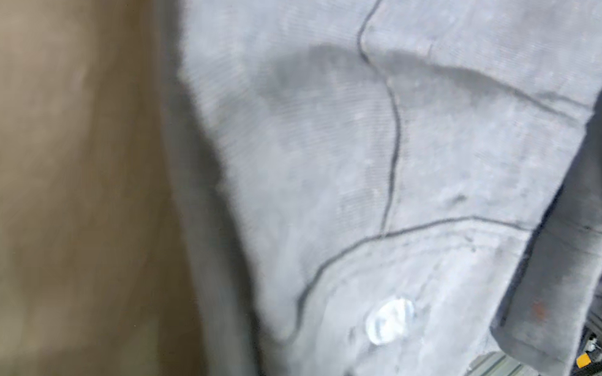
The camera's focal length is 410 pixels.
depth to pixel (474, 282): 0.107 meters
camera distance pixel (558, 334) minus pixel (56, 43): 0.080 meters
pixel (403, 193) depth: 0.077 meters
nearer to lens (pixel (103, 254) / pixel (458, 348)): pixel (103, 254)
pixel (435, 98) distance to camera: 0.073 meters
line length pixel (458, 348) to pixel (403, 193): 0.061 meters
